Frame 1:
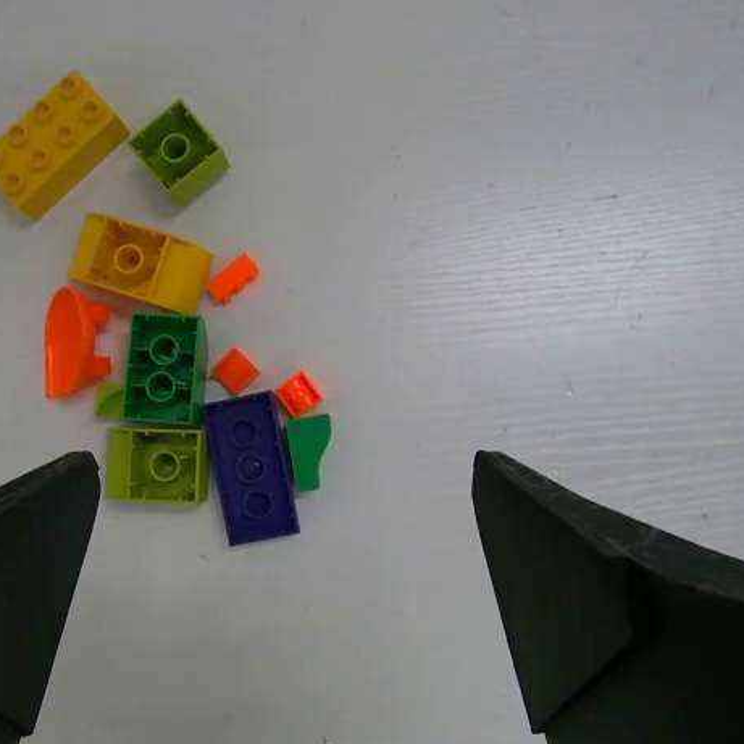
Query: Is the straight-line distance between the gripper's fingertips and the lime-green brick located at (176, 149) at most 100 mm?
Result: Nope.
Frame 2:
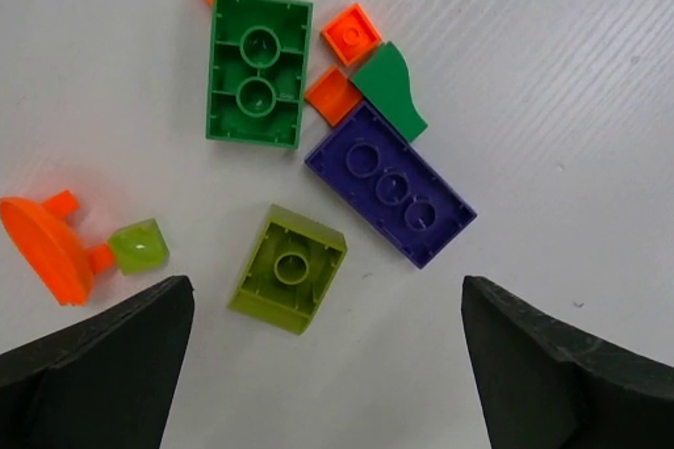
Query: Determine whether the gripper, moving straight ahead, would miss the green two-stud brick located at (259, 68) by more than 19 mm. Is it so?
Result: Yep.
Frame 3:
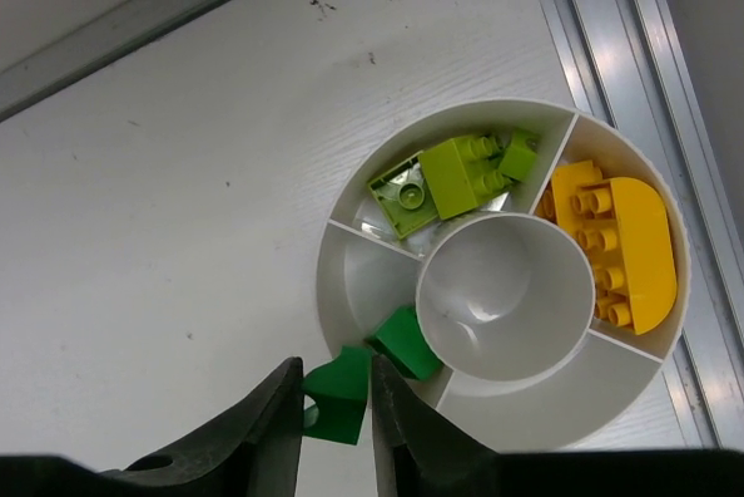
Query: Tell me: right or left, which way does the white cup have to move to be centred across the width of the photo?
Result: left
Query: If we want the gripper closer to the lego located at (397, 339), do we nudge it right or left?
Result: right
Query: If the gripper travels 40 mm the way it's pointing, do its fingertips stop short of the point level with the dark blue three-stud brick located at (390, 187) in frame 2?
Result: Yep.
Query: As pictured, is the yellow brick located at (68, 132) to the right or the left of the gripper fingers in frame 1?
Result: left
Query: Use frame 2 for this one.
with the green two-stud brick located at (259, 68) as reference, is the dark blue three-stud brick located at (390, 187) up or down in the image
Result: down
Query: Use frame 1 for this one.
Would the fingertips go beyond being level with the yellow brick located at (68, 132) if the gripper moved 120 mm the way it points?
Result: Nope.
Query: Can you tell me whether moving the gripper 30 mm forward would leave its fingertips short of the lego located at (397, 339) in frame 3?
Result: Yep.
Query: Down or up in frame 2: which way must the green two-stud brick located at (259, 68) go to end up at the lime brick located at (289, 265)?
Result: down
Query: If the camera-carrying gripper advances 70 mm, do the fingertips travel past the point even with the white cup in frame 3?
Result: Nope.
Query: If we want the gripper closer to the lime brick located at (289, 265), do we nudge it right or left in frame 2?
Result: left
